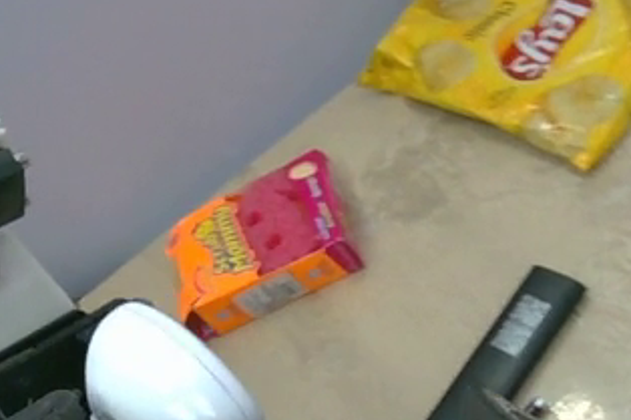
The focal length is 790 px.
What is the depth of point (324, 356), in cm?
58.2
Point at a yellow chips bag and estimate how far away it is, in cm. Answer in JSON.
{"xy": [549, 51], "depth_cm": 58.8}
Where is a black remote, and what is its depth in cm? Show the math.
Position in the image: (549, 296)
Endpoints: (473, 356), (519, 388)
Span in the image = √((519 − 473)² + (388 − 356)²) = 56 px
True span ≈ 3.5 cm
Depth = focal length × true span / span in the image = 790 × 3.5 / 56 = 49.4 cm
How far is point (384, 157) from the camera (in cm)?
64.9
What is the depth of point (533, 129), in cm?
55.9
